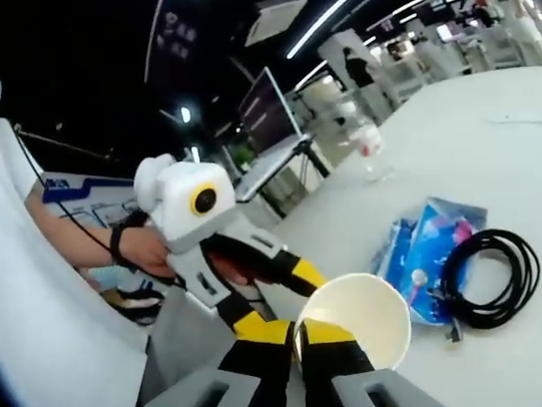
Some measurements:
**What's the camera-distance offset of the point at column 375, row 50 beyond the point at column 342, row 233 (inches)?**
88.2 inches

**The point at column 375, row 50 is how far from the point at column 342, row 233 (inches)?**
152.0 inches

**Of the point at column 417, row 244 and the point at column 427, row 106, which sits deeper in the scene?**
The point at column 427, row 106

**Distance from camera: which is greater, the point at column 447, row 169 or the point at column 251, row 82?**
The point at column 251, row 82

